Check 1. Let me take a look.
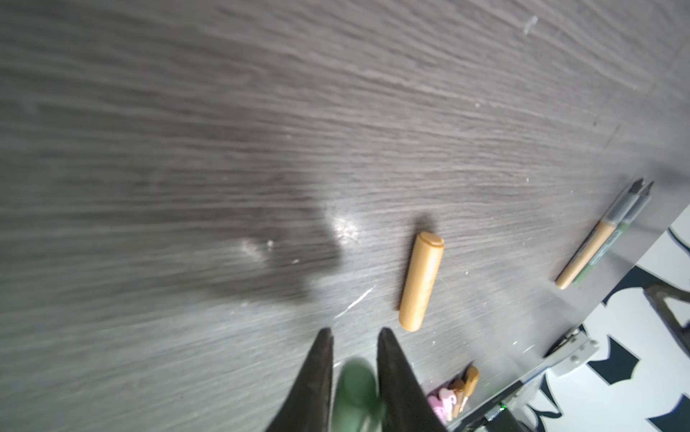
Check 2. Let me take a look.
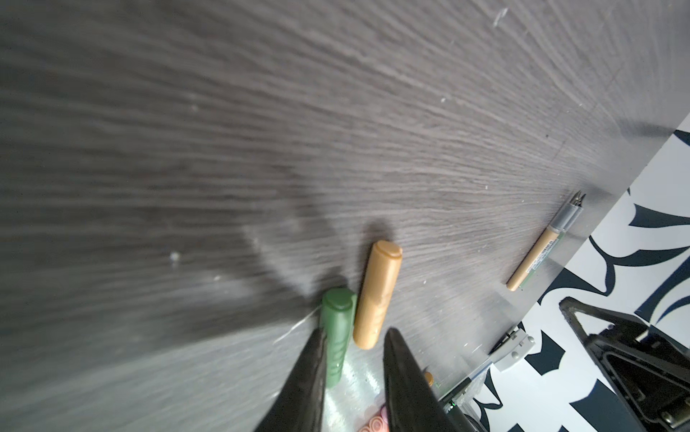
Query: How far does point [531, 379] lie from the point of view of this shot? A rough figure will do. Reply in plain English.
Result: That's 66 cm.
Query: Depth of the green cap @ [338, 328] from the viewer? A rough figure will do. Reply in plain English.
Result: Estimated at 10 cm.
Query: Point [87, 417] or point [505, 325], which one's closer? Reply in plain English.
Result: Point [87, 417], it seems.
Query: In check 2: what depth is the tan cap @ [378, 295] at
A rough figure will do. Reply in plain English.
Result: It's 10 cm away.
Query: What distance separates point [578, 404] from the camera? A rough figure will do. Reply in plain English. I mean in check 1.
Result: I'd estimate 63 cm.
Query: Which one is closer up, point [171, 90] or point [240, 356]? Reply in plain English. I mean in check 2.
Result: Point [171, 90] sits closer.
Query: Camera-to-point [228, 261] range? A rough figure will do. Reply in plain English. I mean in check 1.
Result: It's 8 cm away.
